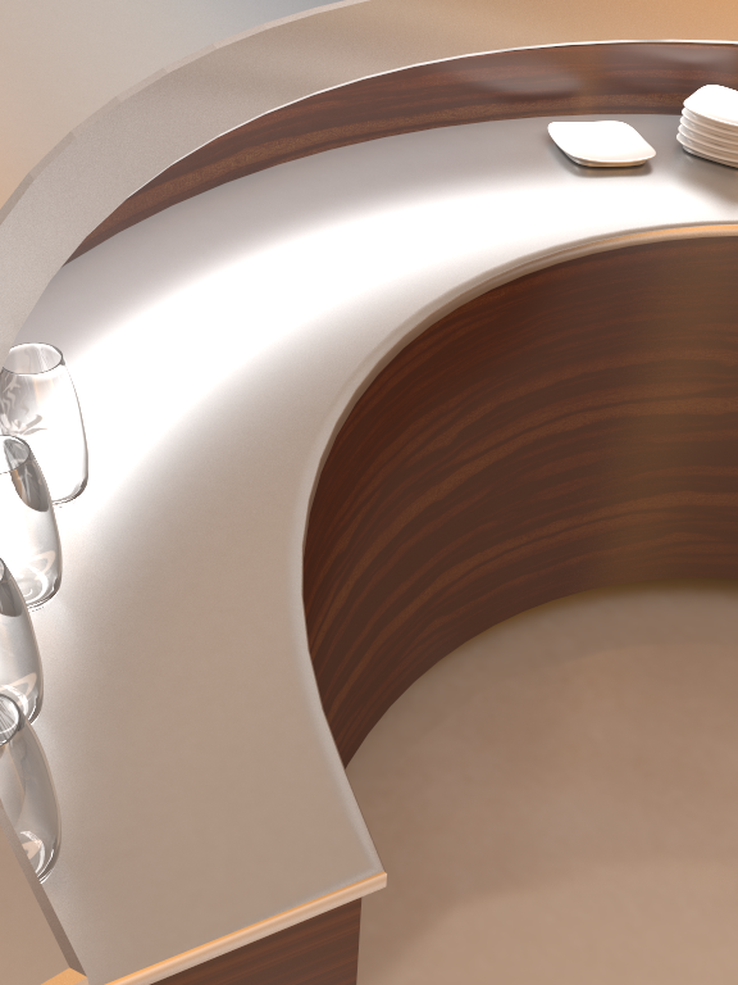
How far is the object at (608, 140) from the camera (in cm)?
178.2
